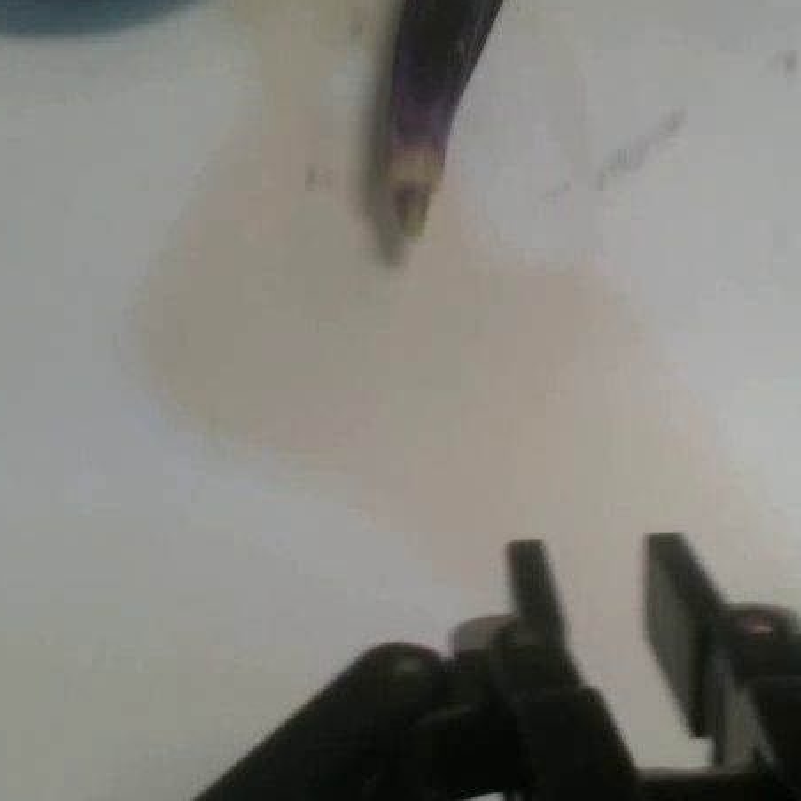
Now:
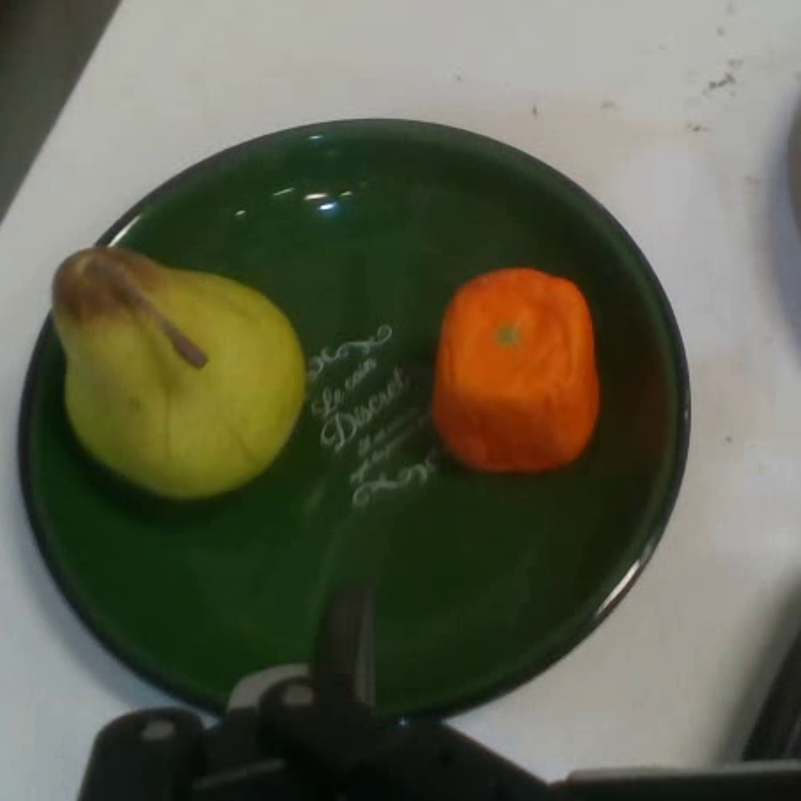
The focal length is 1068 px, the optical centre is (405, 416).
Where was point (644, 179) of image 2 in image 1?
out of view
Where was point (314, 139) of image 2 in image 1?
out of view
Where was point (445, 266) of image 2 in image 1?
out of view
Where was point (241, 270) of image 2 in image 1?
out of view
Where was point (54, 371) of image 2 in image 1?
out of view
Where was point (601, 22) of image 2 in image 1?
out of view
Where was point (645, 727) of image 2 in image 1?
out of view
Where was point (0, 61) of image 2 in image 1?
out of view
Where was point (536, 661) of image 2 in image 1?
out of view
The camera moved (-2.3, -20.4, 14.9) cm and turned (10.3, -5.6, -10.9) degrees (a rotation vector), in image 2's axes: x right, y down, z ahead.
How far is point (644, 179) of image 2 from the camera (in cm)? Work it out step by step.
In image 1: out of view, so can't triangulate
Depth ≈ 42.3 cm
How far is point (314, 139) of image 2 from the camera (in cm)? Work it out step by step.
In image 1: out of view, so can't triangulate
Depth ≈ 40.1 cm
